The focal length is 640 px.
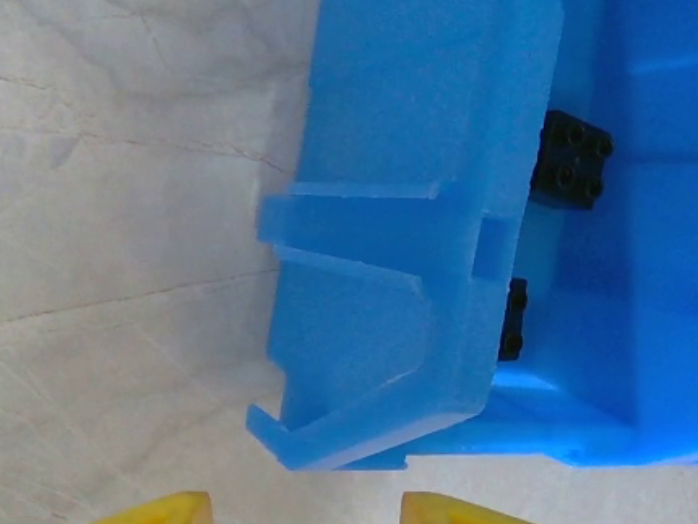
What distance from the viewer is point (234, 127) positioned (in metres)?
0.208

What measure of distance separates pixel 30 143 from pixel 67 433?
89 millimetres

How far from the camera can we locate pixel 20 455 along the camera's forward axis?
0.185 metres

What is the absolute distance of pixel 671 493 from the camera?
351 mm

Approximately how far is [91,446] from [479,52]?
0.161 m

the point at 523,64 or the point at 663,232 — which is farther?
the point at 663,232

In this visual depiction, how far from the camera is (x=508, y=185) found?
4.77 inches

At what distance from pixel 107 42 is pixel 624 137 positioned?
195 mm

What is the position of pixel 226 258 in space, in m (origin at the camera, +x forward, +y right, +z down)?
(0.211, -0.041, -0.001)

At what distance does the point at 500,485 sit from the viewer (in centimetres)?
28.7

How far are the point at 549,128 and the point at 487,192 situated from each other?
0.142 metres

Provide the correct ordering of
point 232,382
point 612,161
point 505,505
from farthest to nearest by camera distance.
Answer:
point 505,505 → point 612,161 → point 232,382

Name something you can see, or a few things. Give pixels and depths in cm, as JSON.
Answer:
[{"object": "blue tray", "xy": [416, 104], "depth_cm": 14.6}]

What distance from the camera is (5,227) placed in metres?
0.177

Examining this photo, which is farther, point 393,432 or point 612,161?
point 612,161

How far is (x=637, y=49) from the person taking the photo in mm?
262

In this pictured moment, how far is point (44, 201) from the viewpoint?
181 mm

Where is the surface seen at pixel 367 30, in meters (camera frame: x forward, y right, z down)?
(0.178, 0.005, -0.064)
